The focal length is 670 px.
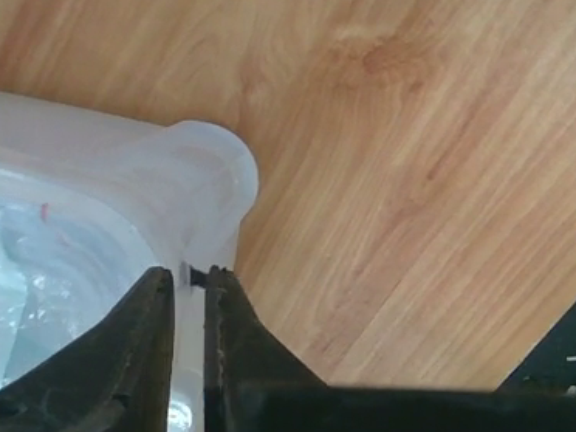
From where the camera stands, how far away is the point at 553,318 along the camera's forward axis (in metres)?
0.273

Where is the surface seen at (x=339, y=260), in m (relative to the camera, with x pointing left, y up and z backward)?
(-0.021, -0.019, -0.283)

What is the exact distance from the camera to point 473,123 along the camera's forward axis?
25.7cm

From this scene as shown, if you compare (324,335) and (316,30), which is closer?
(316,30)

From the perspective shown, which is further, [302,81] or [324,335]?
[324,335]

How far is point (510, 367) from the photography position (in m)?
0.283

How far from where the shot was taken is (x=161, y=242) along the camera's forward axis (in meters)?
0.164

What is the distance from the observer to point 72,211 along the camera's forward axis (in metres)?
0.156

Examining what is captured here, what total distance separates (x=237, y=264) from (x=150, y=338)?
0.608 feet

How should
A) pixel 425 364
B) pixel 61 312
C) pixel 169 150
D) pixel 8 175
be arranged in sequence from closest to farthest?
pixel 8 175, pixel 61 312, pixel 169 150, pixel 425 364

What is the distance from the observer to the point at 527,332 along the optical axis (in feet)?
0.908

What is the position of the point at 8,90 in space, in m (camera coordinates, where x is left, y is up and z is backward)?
(0.128, 0.057, -0.289)

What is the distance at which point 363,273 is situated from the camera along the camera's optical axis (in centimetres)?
28.3

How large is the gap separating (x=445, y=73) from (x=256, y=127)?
7.6cm

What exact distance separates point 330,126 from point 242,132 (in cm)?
3.6

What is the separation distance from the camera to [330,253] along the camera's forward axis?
0.283 m

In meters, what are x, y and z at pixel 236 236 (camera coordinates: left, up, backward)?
(0.023, -0.008, -0.280)

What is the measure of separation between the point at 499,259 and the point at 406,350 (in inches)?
2.16

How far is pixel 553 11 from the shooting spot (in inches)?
9.49

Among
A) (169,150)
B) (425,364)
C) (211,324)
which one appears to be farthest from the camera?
(425,364)

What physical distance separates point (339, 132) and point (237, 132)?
0.137ft

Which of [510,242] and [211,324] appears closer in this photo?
[211,324]

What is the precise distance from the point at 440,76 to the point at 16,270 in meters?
0.166
